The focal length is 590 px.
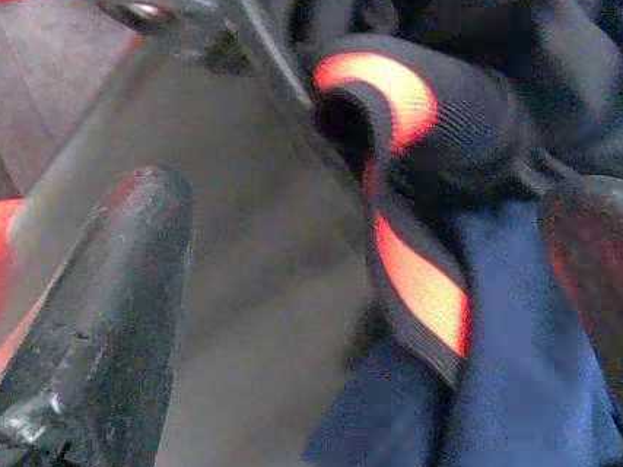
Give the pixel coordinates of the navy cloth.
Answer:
[493, 415]

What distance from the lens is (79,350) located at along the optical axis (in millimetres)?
60

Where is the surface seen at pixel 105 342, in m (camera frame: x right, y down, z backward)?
(-0.022, 0.011, -0.062)

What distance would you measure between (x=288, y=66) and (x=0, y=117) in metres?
0.60

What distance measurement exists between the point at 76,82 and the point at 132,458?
0.62 metres

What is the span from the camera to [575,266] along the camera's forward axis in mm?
99

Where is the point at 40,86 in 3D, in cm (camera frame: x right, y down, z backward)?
(-29.2, -15.8, -61.3)

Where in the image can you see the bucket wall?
[200,280]

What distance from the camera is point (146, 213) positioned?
3.13 inches

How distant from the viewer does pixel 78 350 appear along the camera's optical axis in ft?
0.20

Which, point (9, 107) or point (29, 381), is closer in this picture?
point (29, 381)

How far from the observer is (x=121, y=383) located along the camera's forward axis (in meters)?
0.06

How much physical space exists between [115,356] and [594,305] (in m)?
0.07

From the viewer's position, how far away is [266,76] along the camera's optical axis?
0.16 metres

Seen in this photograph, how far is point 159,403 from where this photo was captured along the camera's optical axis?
0.241ft

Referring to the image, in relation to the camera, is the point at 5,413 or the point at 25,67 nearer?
the point at 5,413

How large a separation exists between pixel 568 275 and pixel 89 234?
0.250 ft

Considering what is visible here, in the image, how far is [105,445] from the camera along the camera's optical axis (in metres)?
0.06
